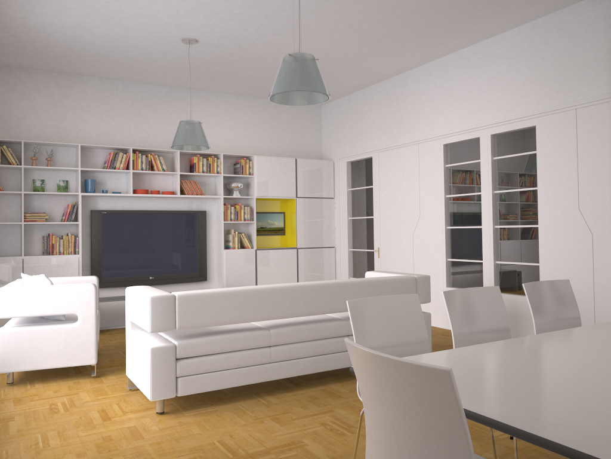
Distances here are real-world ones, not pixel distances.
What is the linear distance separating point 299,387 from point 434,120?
4129 mm

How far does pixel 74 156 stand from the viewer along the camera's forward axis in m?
7.25

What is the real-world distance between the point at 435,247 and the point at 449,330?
3.54 feet

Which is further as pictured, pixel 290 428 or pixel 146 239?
pixel 146 239

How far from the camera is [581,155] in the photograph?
5.21 metres

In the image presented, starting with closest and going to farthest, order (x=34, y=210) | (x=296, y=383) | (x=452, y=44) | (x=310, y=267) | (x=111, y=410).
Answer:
(x=111, y=410) < (x=296, y=383) < (x=452, y=44) < (x=34, y=210) < (x=310, y=267)

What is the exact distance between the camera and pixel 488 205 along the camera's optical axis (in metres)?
6.20

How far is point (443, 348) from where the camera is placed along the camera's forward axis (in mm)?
5702

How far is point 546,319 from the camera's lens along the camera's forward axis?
340cm

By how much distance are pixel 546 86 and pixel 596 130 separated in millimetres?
755

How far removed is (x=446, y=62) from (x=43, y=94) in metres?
5.37

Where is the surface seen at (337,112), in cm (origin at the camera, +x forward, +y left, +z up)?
(895, -54, 180)

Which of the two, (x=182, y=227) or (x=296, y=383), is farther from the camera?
(x=182, y=227)

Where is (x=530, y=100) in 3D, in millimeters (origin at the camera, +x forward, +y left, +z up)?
(5712, -2432, 1269)

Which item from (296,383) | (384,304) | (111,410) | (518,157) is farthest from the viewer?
(518,157)

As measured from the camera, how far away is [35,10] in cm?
523

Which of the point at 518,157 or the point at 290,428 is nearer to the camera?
the point at 290,428

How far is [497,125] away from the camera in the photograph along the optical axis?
19.9 feet

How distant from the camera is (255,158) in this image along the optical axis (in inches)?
327

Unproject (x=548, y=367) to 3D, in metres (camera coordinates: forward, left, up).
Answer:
(2.12, -0.98, -0.60)

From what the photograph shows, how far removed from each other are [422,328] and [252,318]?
1.58 meters

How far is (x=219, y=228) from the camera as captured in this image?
26.5 ft

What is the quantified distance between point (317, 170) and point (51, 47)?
170 inches
